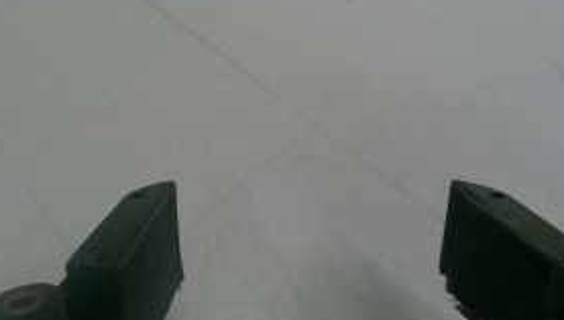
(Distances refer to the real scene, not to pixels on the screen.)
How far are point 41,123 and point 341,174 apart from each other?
121 mm

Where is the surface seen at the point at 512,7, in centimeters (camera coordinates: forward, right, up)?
(20.1, 10.2, 6.7)

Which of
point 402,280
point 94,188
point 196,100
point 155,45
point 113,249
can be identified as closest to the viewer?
point 113,249

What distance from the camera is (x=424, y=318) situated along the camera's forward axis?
12.5 centimetres

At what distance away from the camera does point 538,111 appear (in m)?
0.167

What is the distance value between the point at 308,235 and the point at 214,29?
0.110 m

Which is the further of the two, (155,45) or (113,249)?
(155,45)

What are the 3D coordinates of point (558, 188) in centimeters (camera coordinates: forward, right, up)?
(14.7, 9.2, -1.0)

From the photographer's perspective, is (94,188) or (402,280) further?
(94,188)

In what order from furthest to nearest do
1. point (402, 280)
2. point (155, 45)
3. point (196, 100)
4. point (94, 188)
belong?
point (155, 45)
point (196, 100)
point (94, 188)
point (402, 280)

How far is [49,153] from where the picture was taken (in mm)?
167

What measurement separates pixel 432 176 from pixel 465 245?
0.064 meters

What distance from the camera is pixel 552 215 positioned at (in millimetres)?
142

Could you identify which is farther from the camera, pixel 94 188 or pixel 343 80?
pixel 343 80

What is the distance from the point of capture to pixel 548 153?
15.6 cm

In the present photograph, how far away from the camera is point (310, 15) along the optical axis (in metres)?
0.205

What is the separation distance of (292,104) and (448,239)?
93 millimetres

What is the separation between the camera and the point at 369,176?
0.154 metres

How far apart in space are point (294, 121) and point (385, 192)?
0.045 m

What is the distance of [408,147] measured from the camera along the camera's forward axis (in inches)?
6.31

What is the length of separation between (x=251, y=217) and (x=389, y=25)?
110 mm

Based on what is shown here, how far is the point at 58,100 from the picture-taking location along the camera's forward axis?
0.601 ft

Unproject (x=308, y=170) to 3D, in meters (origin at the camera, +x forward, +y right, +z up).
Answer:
(0.157, 0.009, -0.004)
